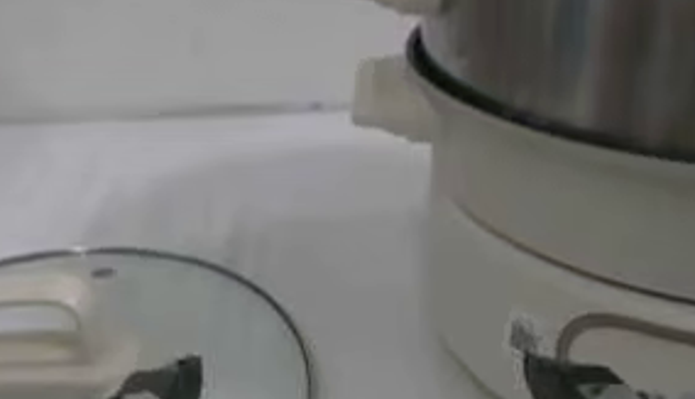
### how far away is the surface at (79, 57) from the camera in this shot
29.4 in

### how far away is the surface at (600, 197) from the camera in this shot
11.9 in

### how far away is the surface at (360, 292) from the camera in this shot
19.6 in

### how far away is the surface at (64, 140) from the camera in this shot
28.6 in

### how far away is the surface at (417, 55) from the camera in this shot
15.4 in

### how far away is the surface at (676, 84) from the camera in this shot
10.6 in

